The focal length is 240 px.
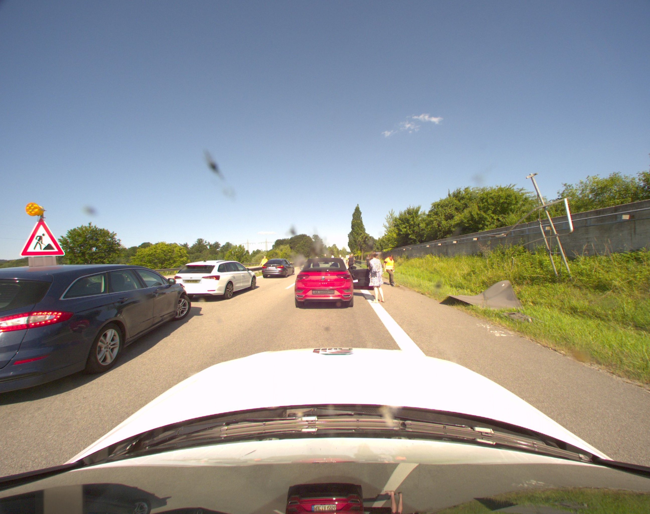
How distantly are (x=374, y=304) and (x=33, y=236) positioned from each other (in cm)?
981

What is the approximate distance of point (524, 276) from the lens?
9177 mm

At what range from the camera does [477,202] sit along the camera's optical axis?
17068 millimetres

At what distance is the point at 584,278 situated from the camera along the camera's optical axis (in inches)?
276

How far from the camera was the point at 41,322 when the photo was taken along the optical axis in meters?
2.59

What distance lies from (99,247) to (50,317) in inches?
1490

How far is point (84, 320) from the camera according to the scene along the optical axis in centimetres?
298

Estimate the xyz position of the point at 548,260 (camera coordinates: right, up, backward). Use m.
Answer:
(7.86, -0.18, -8.74)

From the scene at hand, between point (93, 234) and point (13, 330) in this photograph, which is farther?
point (93, 234)

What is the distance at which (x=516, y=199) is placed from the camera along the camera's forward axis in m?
14.8

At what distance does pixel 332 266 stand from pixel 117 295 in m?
4.84

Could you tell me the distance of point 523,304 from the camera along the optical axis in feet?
24.8

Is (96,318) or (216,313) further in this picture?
(216,313)

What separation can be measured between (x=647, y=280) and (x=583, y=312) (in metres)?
1.52

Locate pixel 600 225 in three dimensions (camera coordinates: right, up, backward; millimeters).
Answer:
(8806, 964, -7913)

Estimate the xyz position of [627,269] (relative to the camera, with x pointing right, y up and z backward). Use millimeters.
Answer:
(7801, -349, -6366)

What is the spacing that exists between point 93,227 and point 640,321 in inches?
1750

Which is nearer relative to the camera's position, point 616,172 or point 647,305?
point 647,305

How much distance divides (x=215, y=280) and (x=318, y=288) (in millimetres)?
3940

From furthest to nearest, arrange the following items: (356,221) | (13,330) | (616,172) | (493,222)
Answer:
(356,221) → (493,222) → (616,172) → (13,330)

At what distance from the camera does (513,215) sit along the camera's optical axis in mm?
15486

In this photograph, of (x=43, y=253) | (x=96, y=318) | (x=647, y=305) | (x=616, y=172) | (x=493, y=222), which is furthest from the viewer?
(x=493, y=222)

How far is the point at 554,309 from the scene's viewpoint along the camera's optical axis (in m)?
6.62
